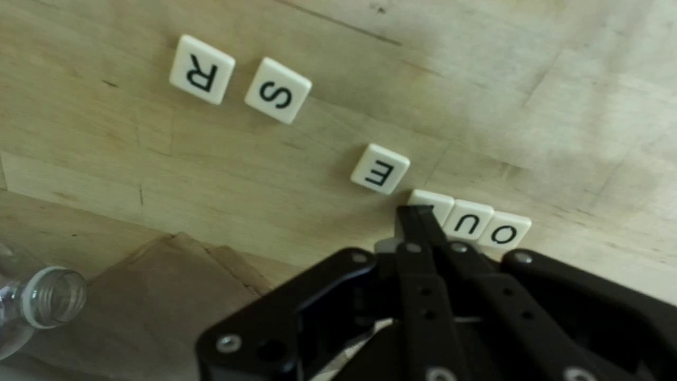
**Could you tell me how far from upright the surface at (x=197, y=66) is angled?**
87°

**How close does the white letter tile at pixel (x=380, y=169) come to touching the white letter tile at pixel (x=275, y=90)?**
3cm

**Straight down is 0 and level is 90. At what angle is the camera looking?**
38°

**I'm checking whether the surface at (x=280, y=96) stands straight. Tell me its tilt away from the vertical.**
89°

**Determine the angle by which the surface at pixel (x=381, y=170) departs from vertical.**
89°

